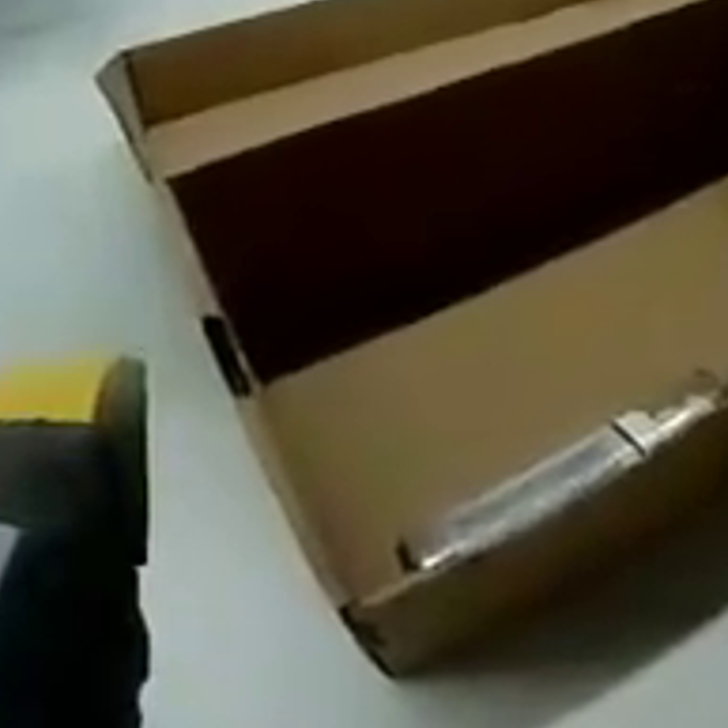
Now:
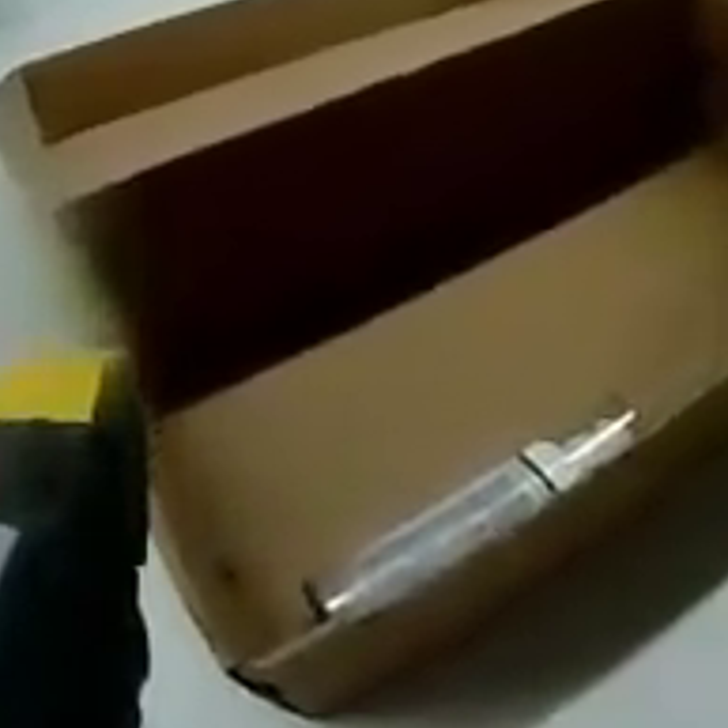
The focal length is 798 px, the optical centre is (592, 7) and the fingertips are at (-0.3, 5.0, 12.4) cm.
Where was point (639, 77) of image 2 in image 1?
[725, 78]
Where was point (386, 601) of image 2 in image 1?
[489, 545]
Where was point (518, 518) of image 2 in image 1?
[610, 481]
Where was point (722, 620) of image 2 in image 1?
out of view
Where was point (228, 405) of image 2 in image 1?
[324, 375]
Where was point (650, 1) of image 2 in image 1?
out of view
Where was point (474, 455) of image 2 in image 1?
[566, 424]
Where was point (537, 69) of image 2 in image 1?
[628, 68]
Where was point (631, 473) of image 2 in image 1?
[712, 444]
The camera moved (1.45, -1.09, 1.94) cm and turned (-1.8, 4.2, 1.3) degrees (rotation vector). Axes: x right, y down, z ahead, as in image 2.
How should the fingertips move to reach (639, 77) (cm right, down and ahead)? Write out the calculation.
Match in image 1: (725, 78)
Lens distortion: small
With the camera's turn undone = (725, 78) rotated by (1.8, -4.2, -1.3) degrees = (667, 50)
Disparity in x = 667 - 639 = 28 px
Pixels from centre = 667 - 592 = 75 px
Depth = (focal length · move right - pixels from centre · move ahead) / disparity = (798 · 1.45 - 75 · 1.94) / 28 = (1157.1 - 145.5) / 28 = 1011.6 / 28 = 36.1 cm
Right of the camera = (x - centre x) · depth / focal length = (639 - 592) · 36.1 / 798 = 2.1 cm
Down from the camera = (y - centre y) · depth / focal length = (77 - 7) · 36.1 / 798 = 3.2 cm
Offset = (right, down, depth) - fingertips = (2.1, 3.2, 36.1) - (-0.3, 5.0, 12.4) = (2.4, -1.8, 23.7) cm
Would the fingertips close on that exact spot? no
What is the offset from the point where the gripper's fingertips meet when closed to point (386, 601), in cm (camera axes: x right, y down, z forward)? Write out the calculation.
Match in image 1: (489, 545)
Lens distortion: too large to triangulate
Depth ≈ 13.0 cm
Right of the camera ≈ -4.4 cm
Down from the camera ≈ 12.5 cm
Offset = (right, down, depth) - fingertips = (-4.4, 12.5, 13.0) - (-0.3, 5.0, 12.4) = (-4.1, 7.5, 0.6) cm
Would the fingertips close on that exact spot? no
